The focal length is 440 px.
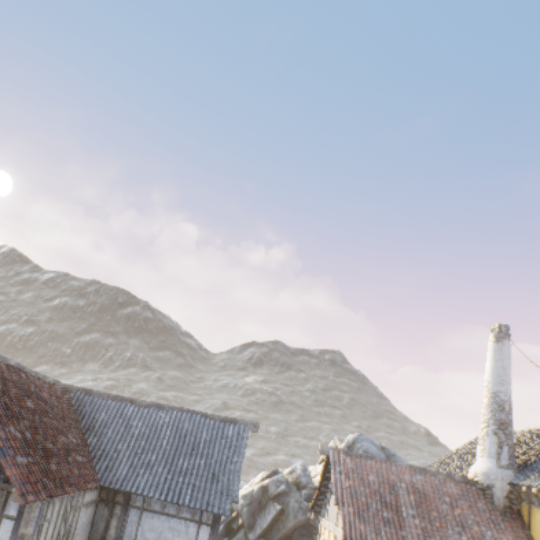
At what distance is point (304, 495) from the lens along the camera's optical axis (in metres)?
22.7

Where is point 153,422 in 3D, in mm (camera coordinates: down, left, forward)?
(5860, 4414, 15350)

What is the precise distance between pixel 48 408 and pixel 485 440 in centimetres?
1615

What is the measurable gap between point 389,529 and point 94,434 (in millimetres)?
10608

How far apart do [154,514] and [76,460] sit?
11.3 feet

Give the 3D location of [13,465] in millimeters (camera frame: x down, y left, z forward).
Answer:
(4222, 5487, 8209)

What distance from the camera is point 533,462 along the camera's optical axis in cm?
1714

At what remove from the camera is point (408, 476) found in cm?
1644

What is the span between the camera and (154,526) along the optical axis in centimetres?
1307

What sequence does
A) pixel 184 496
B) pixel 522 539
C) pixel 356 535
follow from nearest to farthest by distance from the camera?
pixel 184 496, pixel 356 535, pixel 522 539

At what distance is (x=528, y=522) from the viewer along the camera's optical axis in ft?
51.3

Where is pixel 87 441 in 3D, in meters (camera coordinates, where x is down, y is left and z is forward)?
(6.18, 6.47, 14.06)

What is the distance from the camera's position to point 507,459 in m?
17.0

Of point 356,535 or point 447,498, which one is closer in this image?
point 356,535

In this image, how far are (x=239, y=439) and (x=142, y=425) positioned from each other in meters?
3.65

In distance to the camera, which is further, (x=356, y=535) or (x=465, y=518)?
(x=465, y=518)

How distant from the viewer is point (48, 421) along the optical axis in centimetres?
1171

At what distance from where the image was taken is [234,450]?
1496 centimetres

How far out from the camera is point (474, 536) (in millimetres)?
14818

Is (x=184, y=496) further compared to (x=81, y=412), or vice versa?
(x=81, y=412)

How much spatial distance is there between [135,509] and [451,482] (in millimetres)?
11766

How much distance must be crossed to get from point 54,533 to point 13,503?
6.25 ft

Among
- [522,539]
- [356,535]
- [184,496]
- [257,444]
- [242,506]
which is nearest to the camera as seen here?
[184,496]
